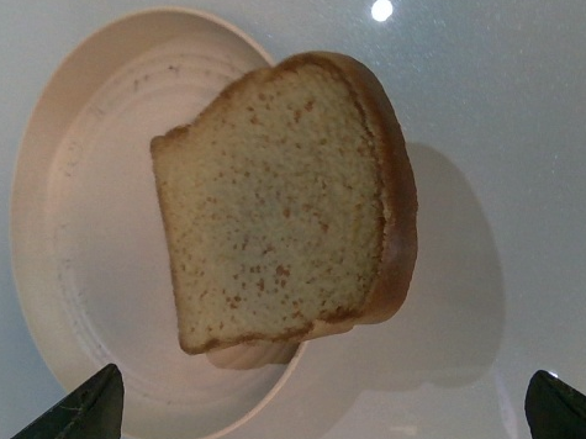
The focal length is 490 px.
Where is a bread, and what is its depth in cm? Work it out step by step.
Location: (285, 189)
Edge pixels: (267, 67), (309, 338)
Span in the image = sqrt((309 - 267)^2 + (338 - 67)^2) = 274 px
Physical span ≈ 10.3 cm
Distance = focal length * physical span / span in the image = 490 * 10.3 / 274 = 18.4 cm
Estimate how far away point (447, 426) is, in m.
0.218
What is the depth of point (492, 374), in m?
0.208
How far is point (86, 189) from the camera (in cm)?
30.1
